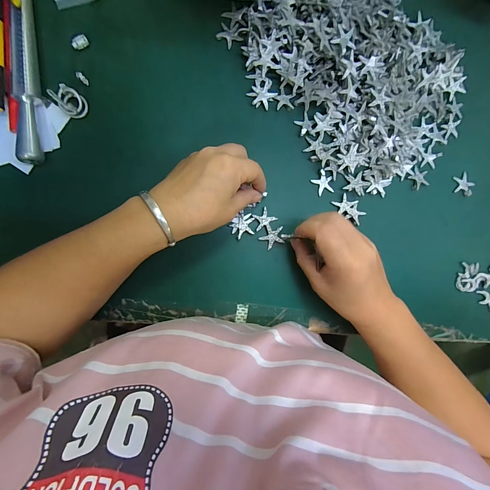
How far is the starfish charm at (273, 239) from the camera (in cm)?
30.8
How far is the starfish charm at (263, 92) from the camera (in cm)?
30.3
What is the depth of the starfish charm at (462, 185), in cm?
34.0
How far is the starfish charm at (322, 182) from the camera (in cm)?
31.5
